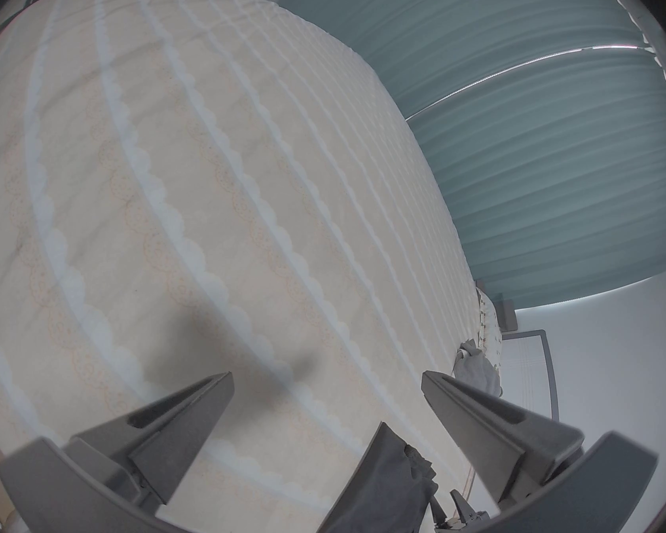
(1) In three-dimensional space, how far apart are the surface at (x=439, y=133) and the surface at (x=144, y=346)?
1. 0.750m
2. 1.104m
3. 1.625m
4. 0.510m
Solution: 3. 1.625m
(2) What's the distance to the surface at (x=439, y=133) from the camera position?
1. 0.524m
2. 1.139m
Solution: 2. 1.139m
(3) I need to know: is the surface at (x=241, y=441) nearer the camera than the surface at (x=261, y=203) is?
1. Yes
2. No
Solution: 1. Yes
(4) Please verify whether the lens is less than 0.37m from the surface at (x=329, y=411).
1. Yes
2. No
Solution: 1. Yes
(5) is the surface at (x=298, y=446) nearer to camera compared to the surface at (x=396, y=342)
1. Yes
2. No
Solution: 1. Yes
